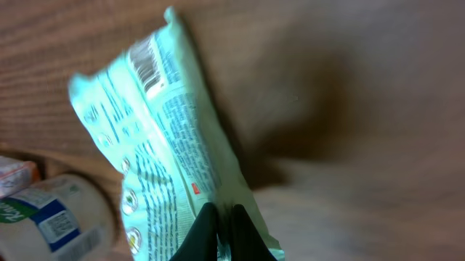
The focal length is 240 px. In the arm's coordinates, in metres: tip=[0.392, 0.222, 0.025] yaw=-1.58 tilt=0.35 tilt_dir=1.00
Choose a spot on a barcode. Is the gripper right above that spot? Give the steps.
Barcode: pixel (142, 58)
Spot straight below the gripper: (247, 183)
Gap right in the image ≈ -0.051 m
Gap up in the image ≈ 0.063 m
Image right, in the arm's axes = (cos(yaw), sin(yaw)) = (cos(-1.58), sin(-1.58)) = (-0.009, -1.000)
Image up, in the arm's axes = (-sin(yaw), cos(yaw)) = (1.000, -0.009)
Move = gap right × image right + gap up × image up = -0.051 × (-0.009, -1.000) + 0.063 × (1.000, -0.009) = (0.063, 0.050) m
New position = tip + move = (0.392, 0.222) + (0.063, 0.050) = (0.455, 0.272) m
Distance to move = √(0.063² + 0.050²) = 0.080 m
Lined up (within 0.02 m)? 0.080 ≥ 0.02, so no
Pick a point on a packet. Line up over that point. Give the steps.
Packet: pixel (144, 109)
Spot straight below the gripper: (247, 183)
Gap right in the image ≈ -0.052 m
Gap up in the image ≈ 0.038 m
Image right, in the arm's axes = (cos(yaw), sin(yaw)) = (cos(-1.58), sin(-1.58)) = (-0.009, -1.000)
Image up, in the arm's axes = (-sin(yaw), cos(yaw)) = (1.000, -0.009)
Move = gap right × image right + gap up × image up = -0.052 × (-0.009, -1.000) + 0.038 × (1.000, -0.009) = (0.038, 0.052) m
New position = tip + move = (0.392, 0.222) + (0.038, 0.052) = (0.430, 0.274) m
Distance to move = √(0.038² + 0.052²) = 0.064 m
Lined up before the move (within 0.02 m)? 0.064 ≥ 0.02, so no
